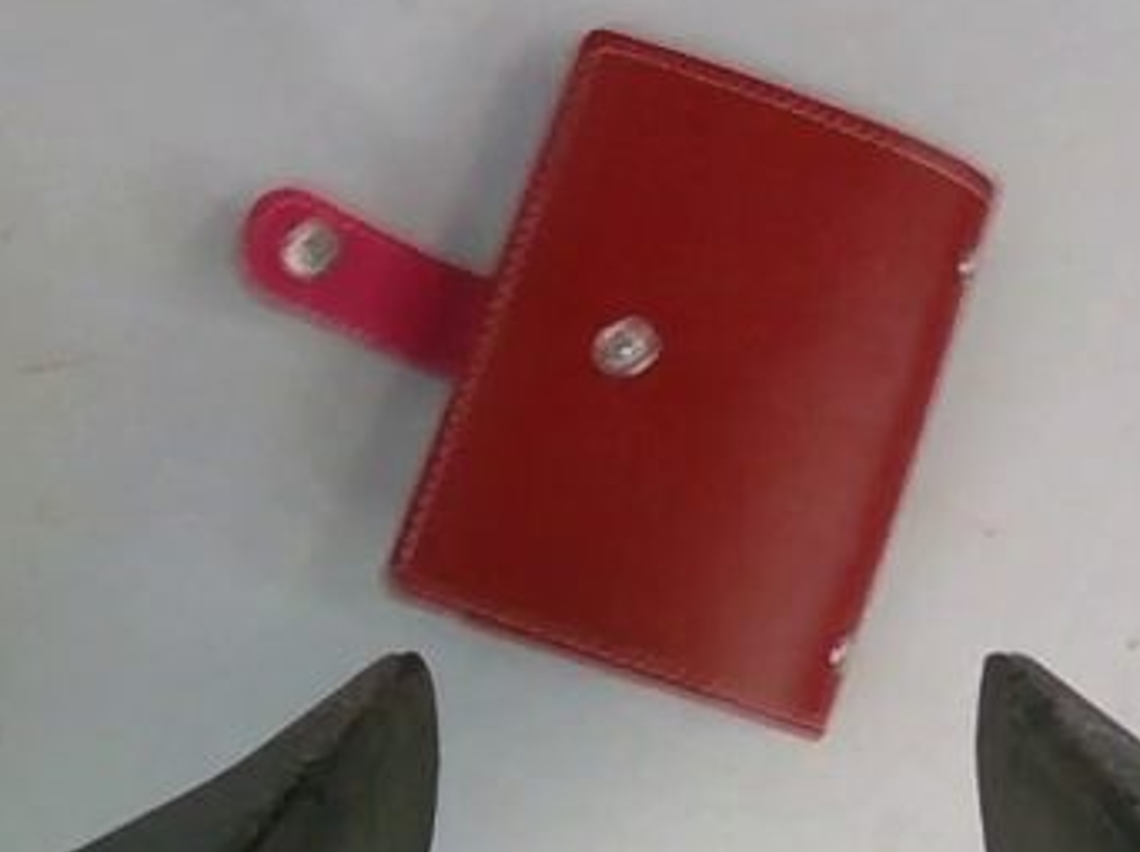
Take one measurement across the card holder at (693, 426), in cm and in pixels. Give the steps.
Physical size ≈ 12.1 cm
Opposite edges: (244, 224), (915, 453)
Size in the image = √((915 - 244)² + (453 - 224)²) = 709 px
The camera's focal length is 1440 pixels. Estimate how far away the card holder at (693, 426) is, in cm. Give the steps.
Distance = focal length · physical size / size in the image = 1440 · 12.1 / 709 = 24.6 cm
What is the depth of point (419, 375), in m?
0.27
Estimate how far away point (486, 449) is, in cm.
23.8
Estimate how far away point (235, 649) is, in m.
0.26
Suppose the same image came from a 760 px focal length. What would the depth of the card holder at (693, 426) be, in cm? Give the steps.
Distance = focal length · physical size / size in the image = 760 · 12.1 / 709 = 13.0 cm
